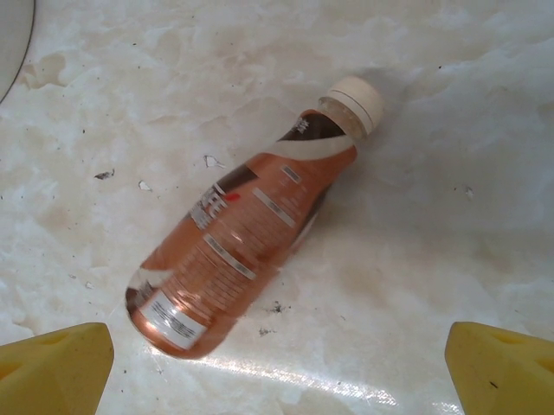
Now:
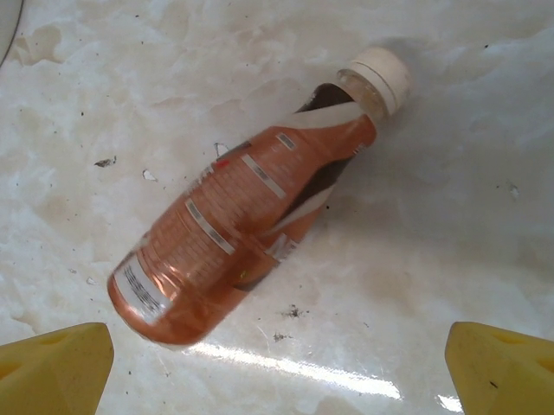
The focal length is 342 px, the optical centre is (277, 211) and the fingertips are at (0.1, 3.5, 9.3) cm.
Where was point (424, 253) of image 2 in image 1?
[393, 250]
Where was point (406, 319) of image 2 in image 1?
[379, 311]
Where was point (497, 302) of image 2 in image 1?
[459, 293]
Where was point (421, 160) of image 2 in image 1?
[387, 167]
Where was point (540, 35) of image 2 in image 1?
[485, 57]
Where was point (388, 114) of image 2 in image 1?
[366, 134]
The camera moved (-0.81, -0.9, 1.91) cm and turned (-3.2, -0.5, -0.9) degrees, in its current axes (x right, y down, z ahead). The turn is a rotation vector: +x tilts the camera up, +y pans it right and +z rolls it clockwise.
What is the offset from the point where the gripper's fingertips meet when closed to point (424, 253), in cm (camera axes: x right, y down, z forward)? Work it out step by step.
In image 1: (393, 250)
Lens distortion: small
Without the rotation = (393, 250) rotated by (3.2, 0.5, 0.9) degrees = (395, 233)
Shift in x = 395 − 424 = -29 px
Pixels from centre = 395 − 277 = 118 px
Depth = (focal length × move right − pixels from centre × move ahead) / shift = (342 × (-0.81) − 118 × 1.91) / (-29) = (-277.02 − 225.38) / (-29) = -502.4 / (-29) = 17.3 cm
Right of the camera = (x − centre x) × depth / focal length = (424 − 277) × 17.3 / 342 = 7.4 cm
Down from the camera = (y − centre y) × depth / focal length = (253 − 211) × 17.3 / 342 = 2.1 cm
Offset = (right, down, depth) − fingertips = (7.4, 2.1, 17.3) − (0.1, 3.5, 9.3) = (7.3, -1.4, 8.0) cm
Would the fingertips close on that exact spot? no
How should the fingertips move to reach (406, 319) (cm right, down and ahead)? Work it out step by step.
In image 1: (379, 311)
Lens distortion: small
Without the rotation = (379, 311) rotated by (3.2, 0.5, 0.9) degrees = (379, 292)
Shift in x = 379 − 406 = -27 px
Pixels from centre = 379 − 277 = 102 px
Depth = (focal length × move right − pixels from centre × move ahead) / shift = (342 × (-0.81) − 102 × 1.91) / (-27) = (-277.02 − 194.82) / (-27) = -471.84 / (-27) = 17.5 cm
Right of the camera = (x − centre x) × depth / focal length = (406 − 277) × 17.5 / 342 = 6.6 cm
Down from the camera = (y − centre y) × depth / focal length = (319 − 211) × 17.5 / 342 = 5.5 cm
Offset = (right, down, depth) − fingertips = (6.6, 5.5, 17.5) − (0.1, 3.5, 9.3) = (6.5, 2.0, 8.2) cm
Would the fingertips close on that exact spot? no
